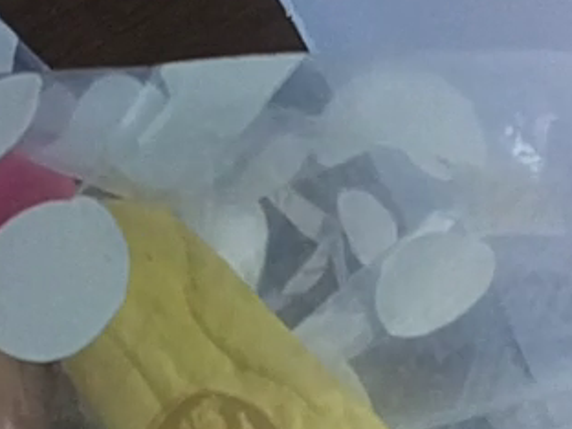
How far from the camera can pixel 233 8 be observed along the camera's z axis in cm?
37.8

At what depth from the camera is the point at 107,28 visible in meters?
0.294

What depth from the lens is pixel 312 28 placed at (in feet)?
1.594

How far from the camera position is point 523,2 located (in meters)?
0.404

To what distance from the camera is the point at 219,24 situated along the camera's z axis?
36.3 centimetres

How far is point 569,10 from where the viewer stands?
1.290 ft
